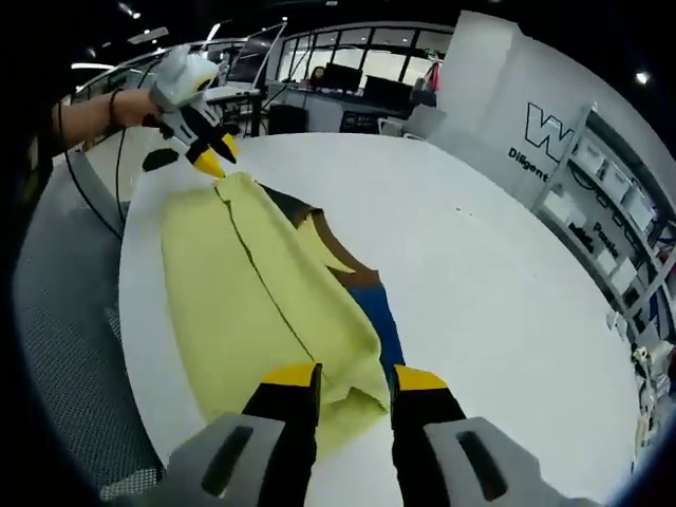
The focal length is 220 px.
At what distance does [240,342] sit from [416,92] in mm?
2728

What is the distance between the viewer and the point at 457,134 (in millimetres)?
1981

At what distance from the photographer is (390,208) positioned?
0.36m

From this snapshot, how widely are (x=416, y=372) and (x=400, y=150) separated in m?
0.73

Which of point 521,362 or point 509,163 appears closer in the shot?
point 521,362

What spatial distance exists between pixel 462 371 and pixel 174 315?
0.922ft

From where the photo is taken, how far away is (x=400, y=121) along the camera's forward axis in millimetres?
1995

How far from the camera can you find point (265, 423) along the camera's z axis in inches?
2.21

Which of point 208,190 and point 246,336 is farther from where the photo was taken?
point 208,190

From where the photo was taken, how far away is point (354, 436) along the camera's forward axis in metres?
0.13

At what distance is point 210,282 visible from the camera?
0.19 meters

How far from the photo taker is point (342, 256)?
252 millimetres

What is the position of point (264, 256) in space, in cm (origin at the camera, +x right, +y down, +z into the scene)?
(-9.3, -0.8, 22.8)

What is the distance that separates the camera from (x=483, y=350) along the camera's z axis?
207 mm

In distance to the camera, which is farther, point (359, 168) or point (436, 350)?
point (359, 168)

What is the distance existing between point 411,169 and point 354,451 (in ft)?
1.97

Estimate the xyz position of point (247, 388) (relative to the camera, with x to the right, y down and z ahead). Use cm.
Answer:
(-7.8, 9.3, 13.6)

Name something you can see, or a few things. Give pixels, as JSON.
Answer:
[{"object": "mesh chair", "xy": [63, 317]}]
